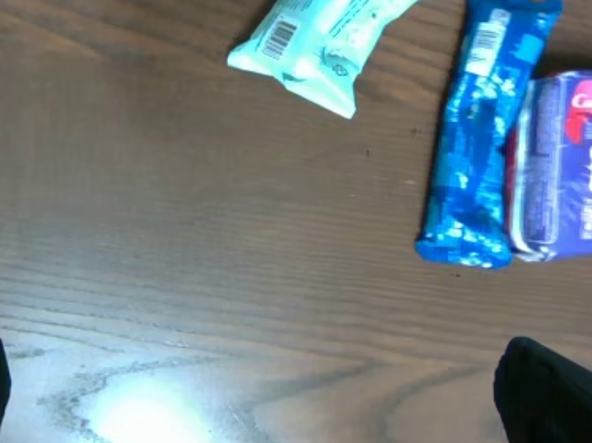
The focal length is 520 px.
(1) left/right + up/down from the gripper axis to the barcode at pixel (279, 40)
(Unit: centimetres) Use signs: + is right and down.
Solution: [+1.8, -1.3]
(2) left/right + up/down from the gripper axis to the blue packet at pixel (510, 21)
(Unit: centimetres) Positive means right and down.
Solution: [+17.5, -1.9]
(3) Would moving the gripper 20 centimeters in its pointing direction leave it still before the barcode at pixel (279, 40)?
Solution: Yep
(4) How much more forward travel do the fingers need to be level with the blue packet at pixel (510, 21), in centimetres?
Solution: 28.5
